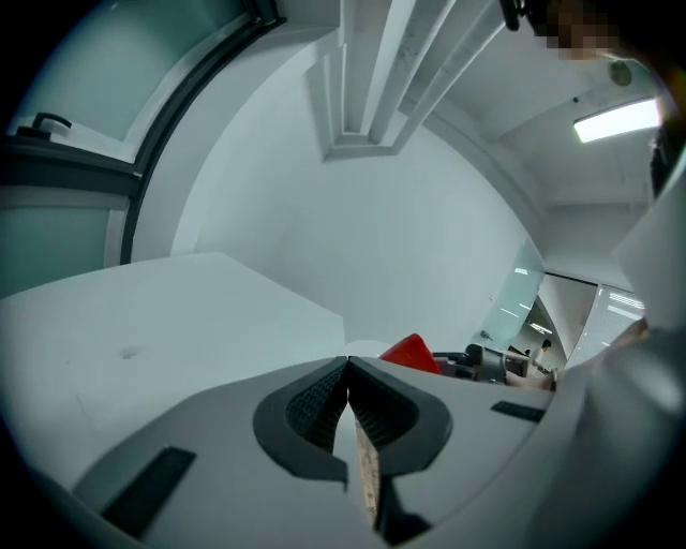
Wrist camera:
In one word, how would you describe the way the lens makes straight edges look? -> Curved
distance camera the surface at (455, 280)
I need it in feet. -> About 4.7 feet.
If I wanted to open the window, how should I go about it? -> Turn its dark handle gently.
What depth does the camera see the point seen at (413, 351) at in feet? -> About 0.5 feet.
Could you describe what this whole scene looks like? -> A pair of dark gripper jaws reaches into a pale indoor room seen through a very wide, round lens. There is a white surface on the left, a dark-framed window above it, and a red object just beyond the jaws. On the right, a lit ceiling lamp and glass panels are visible, with a person in the distance.
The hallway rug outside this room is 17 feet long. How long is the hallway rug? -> 17 feet
